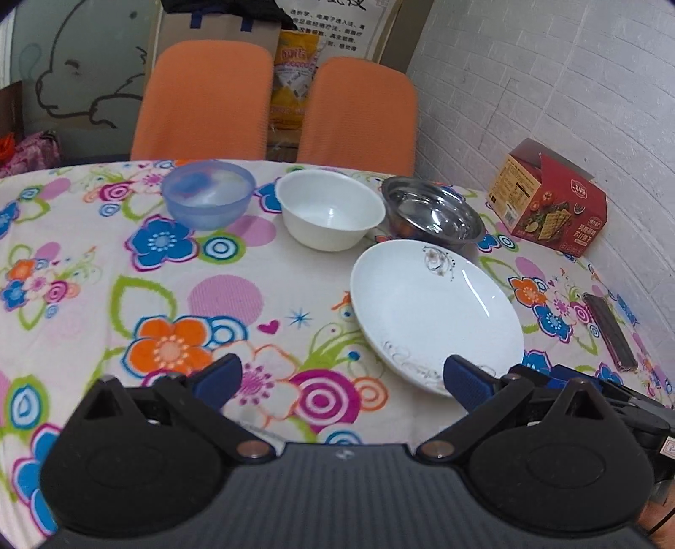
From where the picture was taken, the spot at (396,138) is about 90.1 cm away.
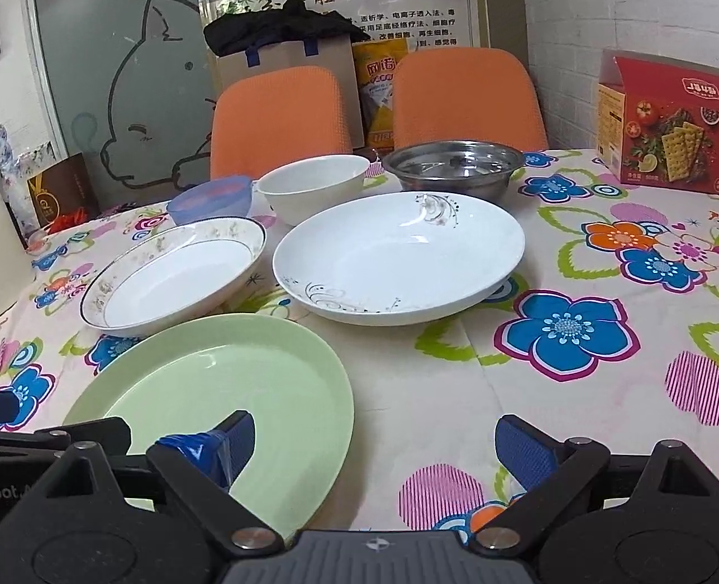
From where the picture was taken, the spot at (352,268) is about 32.6 cm away.
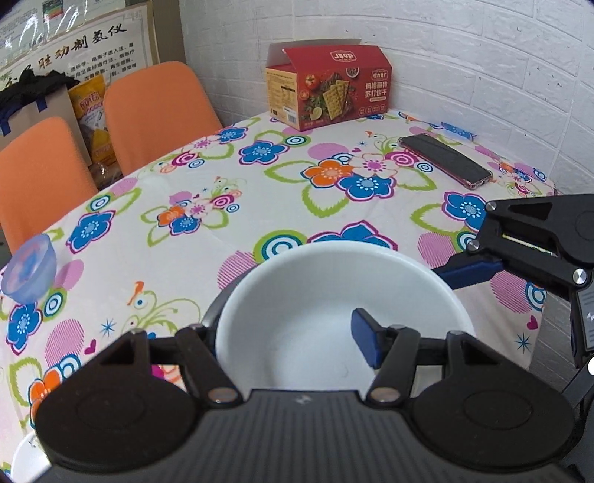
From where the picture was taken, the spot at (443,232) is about 27.6 cm away.
